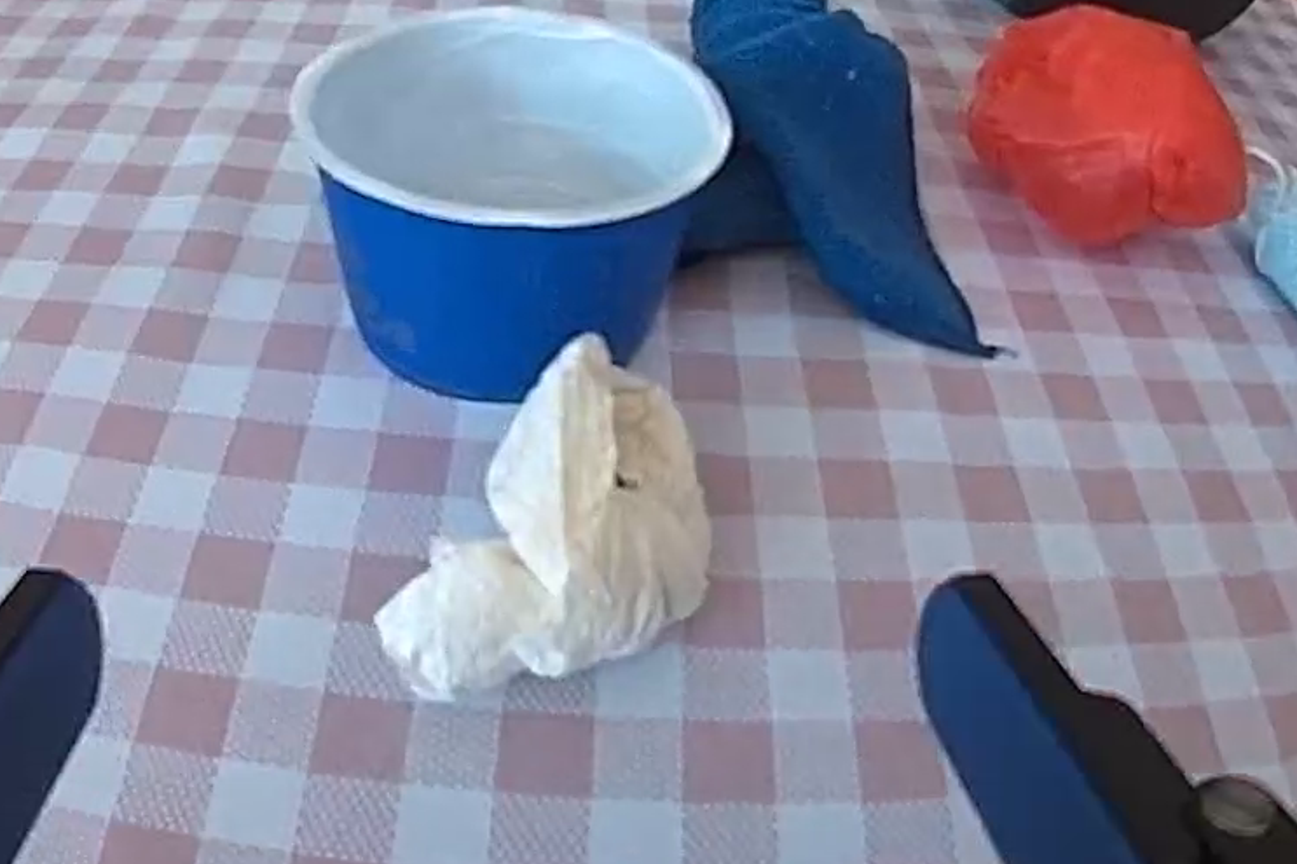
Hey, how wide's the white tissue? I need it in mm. ~33 millimetres
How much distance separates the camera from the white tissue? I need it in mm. ~149 millimetres
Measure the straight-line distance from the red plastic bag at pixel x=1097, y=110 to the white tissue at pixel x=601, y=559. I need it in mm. ~173 millimetres
